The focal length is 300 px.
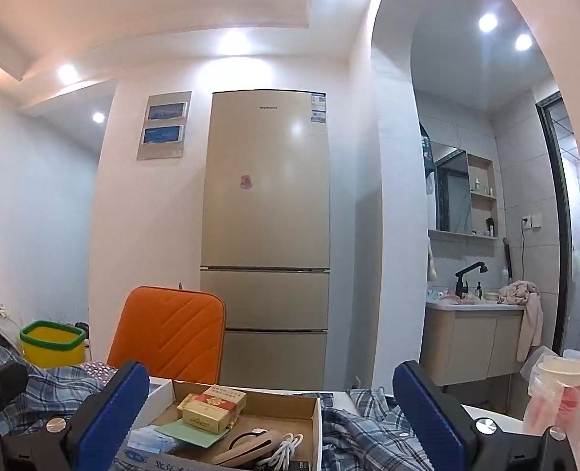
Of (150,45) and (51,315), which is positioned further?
(51,315)

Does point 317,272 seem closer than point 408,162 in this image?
Yes

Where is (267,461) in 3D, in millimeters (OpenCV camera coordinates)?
(-19, 218, 225)

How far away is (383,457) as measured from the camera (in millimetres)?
242

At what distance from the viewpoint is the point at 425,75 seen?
170.8 cm

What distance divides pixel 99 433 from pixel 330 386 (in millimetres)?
1796

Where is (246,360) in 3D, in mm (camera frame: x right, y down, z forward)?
(-176, 508, 1113)

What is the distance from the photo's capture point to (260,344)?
1123 millimetres

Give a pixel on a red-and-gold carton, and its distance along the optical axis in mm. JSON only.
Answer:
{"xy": [214, 409], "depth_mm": 326}

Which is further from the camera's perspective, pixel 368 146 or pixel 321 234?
pixel 368 146

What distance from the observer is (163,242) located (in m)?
1.653

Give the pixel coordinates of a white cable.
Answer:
(286, 450)

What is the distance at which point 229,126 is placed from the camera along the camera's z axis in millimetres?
1224

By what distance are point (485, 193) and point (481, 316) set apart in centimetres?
96.4

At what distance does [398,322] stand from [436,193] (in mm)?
980

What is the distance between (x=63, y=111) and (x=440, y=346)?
355.8cm

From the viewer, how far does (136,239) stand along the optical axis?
5.405 feet

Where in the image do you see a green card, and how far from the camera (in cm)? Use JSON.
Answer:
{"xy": [188, 433], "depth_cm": 27.8}

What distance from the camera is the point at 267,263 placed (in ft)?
3.817

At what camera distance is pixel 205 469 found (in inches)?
8.41
